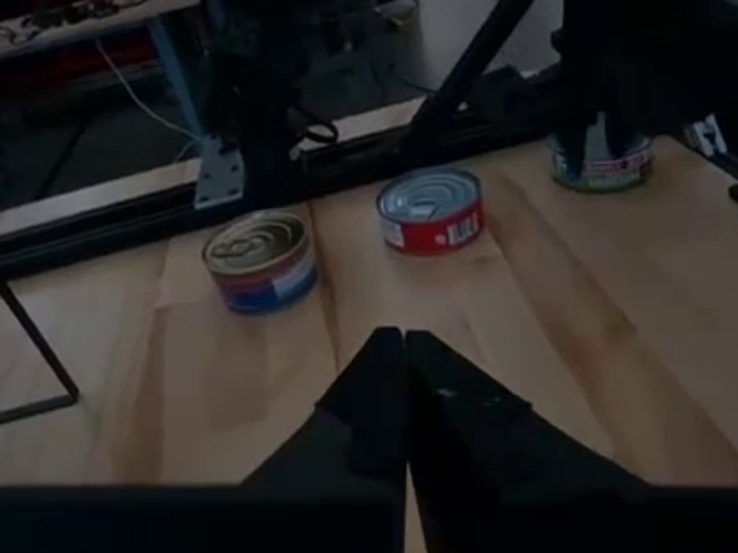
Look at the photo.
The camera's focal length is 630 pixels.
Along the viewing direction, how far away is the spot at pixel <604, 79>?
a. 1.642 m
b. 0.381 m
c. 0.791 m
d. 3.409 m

b.

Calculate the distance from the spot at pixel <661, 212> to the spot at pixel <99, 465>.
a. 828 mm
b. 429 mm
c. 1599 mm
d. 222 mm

b.

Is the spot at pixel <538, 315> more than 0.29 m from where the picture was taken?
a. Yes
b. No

a.

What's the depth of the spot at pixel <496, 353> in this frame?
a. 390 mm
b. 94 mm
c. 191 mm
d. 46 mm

a.

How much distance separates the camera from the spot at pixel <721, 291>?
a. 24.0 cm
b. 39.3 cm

b.

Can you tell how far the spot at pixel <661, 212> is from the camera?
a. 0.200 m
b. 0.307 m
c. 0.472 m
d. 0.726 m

c.

